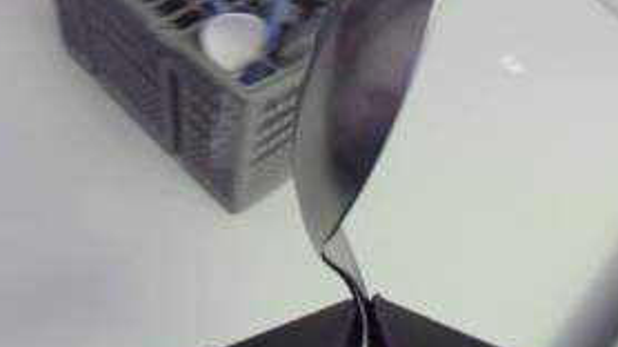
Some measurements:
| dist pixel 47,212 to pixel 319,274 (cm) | 17.9 |
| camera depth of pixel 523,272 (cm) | 33.0 |
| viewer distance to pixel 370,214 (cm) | 33.6 |
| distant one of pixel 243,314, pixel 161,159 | pixel 161,159 |
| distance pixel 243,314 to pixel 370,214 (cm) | 10.9 |
